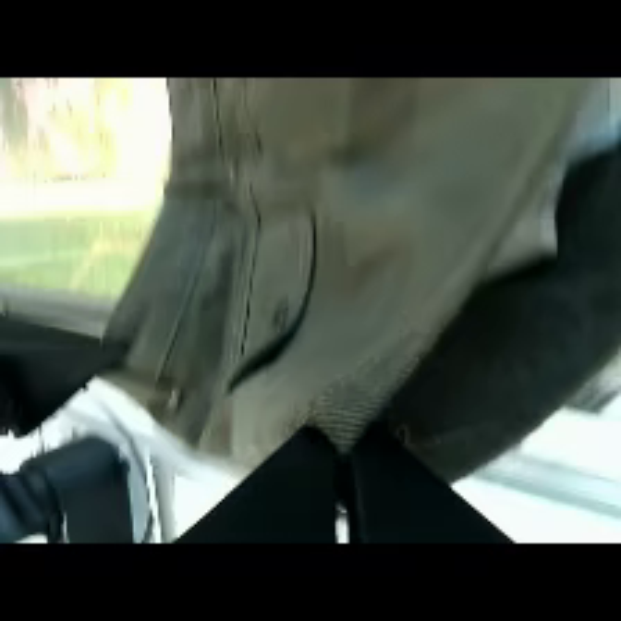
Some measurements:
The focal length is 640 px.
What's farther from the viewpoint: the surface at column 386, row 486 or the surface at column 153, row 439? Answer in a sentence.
Between the surface at column 386, row 486 and the surface at column 153, row 439, the more distant from the lens is the surface at column 153, row 439.

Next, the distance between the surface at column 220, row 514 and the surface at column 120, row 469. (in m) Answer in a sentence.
The vector from the surface at column 220, row 514 to the surface at column 120, row 469 has a length of 0.582 m.

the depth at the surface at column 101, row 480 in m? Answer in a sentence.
The surface at column 101, row 480 sits 0.650 m from the camera.

